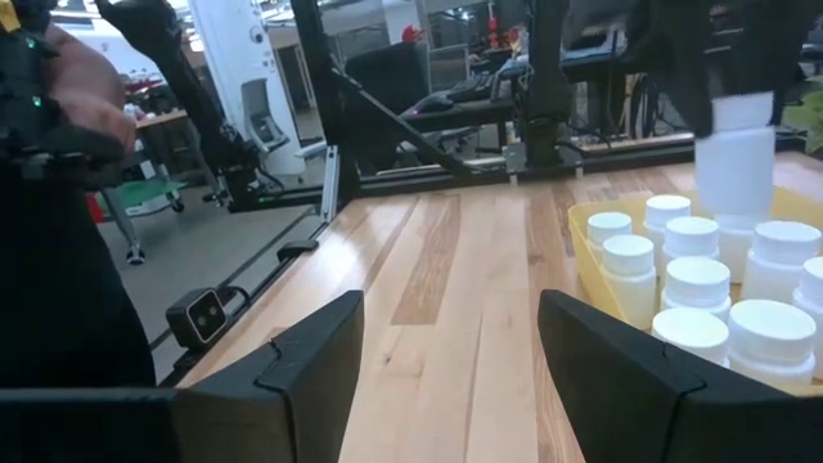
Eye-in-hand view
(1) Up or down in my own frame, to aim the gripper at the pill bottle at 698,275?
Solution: Down.
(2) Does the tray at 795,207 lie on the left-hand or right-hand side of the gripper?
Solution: Right.
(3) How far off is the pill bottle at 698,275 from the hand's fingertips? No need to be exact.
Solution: 23 centimetres.
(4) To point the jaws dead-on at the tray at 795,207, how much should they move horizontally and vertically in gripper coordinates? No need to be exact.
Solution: 32 centimetres to the right; 5 centimetres down.
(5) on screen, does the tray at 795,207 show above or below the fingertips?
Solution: Above.
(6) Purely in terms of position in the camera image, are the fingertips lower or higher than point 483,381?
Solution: Higher.
